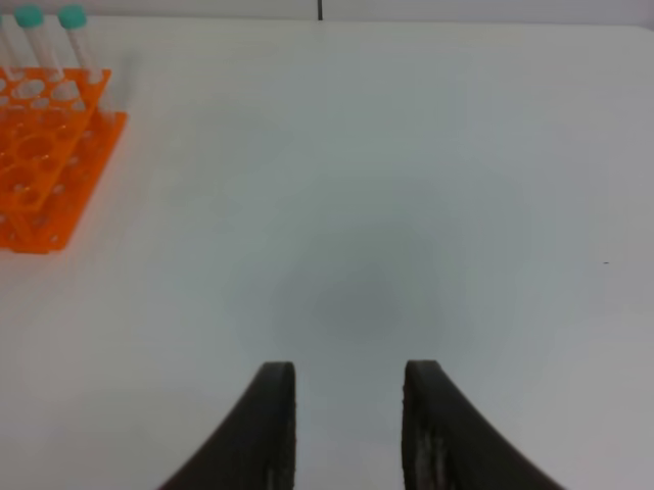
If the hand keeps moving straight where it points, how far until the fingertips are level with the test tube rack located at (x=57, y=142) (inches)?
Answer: 13.6 in
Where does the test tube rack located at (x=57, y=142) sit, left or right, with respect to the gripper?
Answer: left
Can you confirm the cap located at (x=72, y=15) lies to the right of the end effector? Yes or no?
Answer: no
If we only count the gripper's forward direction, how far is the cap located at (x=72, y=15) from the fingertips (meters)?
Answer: 0.379 m
